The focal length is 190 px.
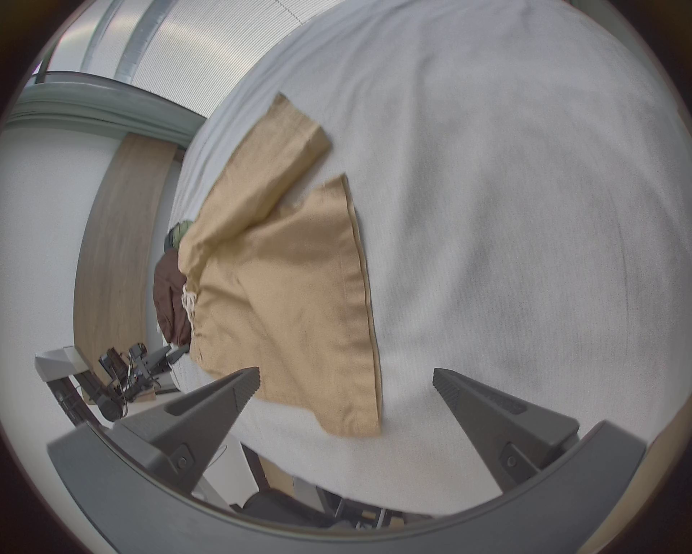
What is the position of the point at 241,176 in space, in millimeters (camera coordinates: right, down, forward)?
(-196, -189, 299)

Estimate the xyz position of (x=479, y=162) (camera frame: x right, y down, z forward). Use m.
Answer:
(0.097, -0.083, 0.104)

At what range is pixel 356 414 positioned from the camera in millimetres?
146

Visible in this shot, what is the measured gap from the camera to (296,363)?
0.189 metres

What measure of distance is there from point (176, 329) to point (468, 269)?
663mm

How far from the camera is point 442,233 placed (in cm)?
12.0

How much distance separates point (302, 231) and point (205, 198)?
39.8cm

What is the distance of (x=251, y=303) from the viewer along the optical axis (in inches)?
8.47

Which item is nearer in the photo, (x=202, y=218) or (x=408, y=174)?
(x=408, y=174)

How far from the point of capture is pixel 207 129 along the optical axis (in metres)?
0.627

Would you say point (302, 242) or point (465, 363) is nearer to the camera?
point (465, 363)

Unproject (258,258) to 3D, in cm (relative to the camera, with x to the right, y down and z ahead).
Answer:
(-10.7, -2.3, 21.8)

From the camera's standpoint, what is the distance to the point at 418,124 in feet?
0.424

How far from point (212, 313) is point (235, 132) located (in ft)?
1.447

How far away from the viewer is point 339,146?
17.6 cm

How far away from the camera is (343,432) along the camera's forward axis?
0.497 feet

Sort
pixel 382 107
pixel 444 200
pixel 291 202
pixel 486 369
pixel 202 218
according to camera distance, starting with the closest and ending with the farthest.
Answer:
pixel 486 369 → pixel 444 200 → pixel 382 107 → pixel 291 202 → pixel 202 218

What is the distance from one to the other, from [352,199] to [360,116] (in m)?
0.102

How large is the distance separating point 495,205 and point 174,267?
0.690 metres

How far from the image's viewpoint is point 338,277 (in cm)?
16.6

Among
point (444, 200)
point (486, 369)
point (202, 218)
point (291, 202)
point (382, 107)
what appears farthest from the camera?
point (202, 218)

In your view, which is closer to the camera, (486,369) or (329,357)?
(486,369)

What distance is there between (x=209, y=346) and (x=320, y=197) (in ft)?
1.232
